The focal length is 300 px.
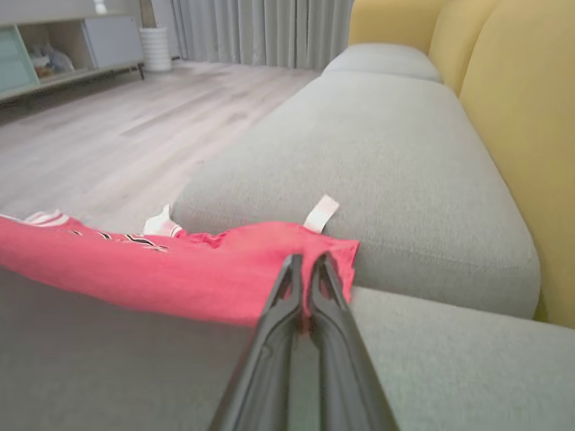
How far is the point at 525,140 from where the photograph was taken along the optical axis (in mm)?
548

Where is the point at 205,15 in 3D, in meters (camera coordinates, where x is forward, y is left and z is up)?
(3.233, 0.843, 2.071)

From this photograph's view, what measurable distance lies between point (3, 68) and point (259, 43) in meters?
2.236

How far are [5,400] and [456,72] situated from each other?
1.493 meters

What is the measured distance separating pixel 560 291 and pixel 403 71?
3.911 ft

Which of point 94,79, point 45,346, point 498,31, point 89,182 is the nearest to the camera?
point 45,346

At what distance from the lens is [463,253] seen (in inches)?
13.76

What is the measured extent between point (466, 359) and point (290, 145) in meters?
0.444

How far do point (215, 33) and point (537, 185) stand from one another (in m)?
3.595

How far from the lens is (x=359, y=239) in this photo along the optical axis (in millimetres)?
376

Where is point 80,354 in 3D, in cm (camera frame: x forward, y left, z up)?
(20.1, 14.3, -9.6)

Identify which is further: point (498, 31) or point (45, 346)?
point (498, 31)

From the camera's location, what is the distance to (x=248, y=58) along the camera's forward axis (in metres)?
3.334

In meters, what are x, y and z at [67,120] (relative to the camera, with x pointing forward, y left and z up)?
(1.798, 1.279, 0.554)

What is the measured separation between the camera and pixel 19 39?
1.710m

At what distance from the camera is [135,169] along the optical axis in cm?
127.8

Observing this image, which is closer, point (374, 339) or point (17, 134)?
point (374, 339)

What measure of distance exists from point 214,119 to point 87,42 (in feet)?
3.826

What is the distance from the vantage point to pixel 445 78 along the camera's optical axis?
1.339 meters

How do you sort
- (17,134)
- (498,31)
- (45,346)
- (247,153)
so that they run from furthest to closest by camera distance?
(17,134)
(498,31)
(247,153)
(45,346)

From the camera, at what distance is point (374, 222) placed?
1.264 ft

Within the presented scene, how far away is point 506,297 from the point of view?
34.2 centimetres

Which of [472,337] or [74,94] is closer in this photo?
[472,337]
